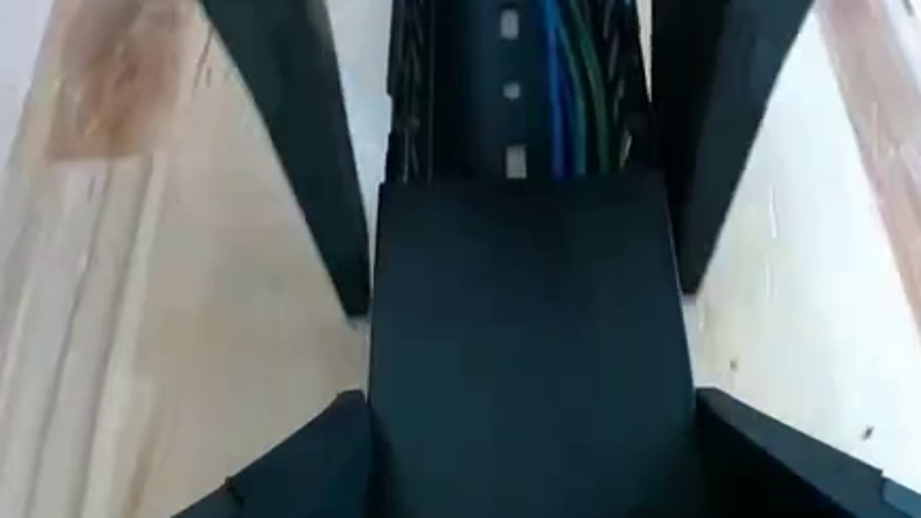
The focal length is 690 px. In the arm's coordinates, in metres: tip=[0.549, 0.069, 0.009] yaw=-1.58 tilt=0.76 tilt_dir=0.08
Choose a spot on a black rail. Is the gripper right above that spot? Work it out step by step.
Black rail: pixel (525, 400)
Spot straight below the gripper: (560, 427)
Gap right in the image: about -0.005 m
Gap up in the image: about 0.000 m
Image right, in the arm's axes = (cos(yaw), sin(yaw)) = (cos(-1.58), sin(-1.58)) = (-0.009, -1.000)
Image up, in the arm's axes = (-sin(yaw), cos(yaw)) = (1.000, -0.009)
Move = gap right * image right + gap up * image up = -0.005 * (-0.009, -1.000) + 0.000 * (1.000, -0.009) = (0.000, 0.005) m
New position = tip + move = (0.549, 0.069) + (0.000, 0.005) = (0.549, 0.074) m
Distance to move = sqrt(0.000^2 + 0.005^2) = 0.005 m
Lined up (within 0.02 m)? 0.005 < 0.02, so yes
